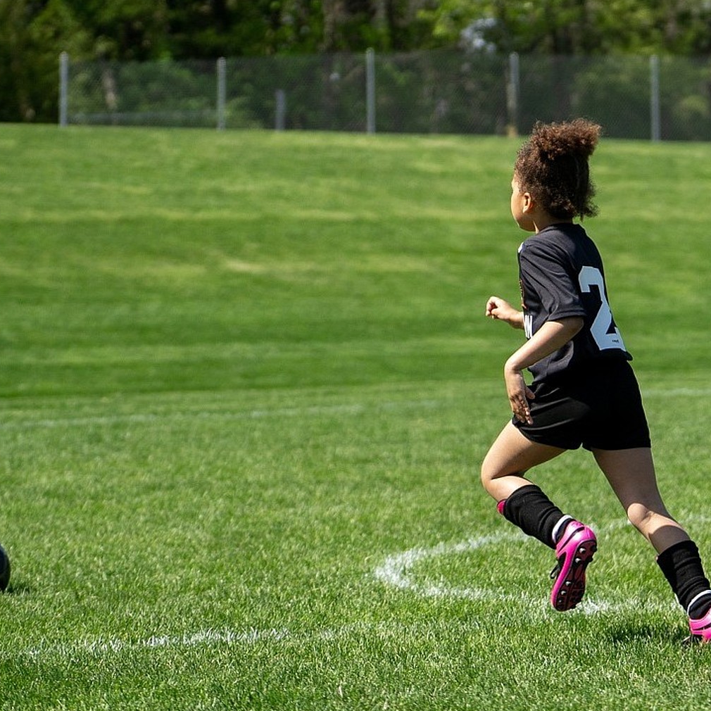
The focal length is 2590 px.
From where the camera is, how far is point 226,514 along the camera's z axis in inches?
626

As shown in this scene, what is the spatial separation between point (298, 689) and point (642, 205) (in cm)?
5170

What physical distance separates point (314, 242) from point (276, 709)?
43.2 meters

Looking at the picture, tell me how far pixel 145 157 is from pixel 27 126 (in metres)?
4.90

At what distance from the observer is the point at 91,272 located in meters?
45.9

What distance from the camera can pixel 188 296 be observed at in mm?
43804

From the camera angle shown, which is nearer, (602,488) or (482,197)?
(602,488)

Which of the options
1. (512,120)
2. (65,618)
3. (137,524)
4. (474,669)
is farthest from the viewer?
(512,120)

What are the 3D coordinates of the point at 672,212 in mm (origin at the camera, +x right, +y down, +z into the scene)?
(7201, -3253, 58950)

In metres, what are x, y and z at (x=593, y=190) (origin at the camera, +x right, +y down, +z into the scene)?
(0.94, -0.65, 10.22)

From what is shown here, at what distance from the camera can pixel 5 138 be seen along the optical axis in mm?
61889

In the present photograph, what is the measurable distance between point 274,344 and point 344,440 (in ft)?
52.6

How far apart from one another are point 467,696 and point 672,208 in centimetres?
5191

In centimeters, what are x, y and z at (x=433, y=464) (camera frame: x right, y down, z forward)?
(59, 82, 1955)

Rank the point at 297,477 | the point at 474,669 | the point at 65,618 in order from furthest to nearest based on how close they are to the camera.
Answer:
the point at 297,477 > the point at 65,618 > the point at 474,669

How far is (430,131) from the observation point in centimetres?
7222

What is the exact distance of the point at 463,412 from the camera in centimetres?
2572

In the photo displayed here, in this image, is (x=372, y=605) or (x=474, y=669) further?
(x=372, y=605)

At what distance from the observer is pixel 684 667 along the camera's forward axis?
29.2 feet

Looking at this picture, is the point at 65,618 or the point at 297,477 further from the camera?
the point at 297,477

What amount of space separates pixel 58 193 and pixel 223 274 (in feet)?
29.8

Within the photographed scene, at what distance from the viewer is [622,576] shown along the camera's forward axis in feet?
40.5

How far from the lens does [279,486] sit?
17.7 m
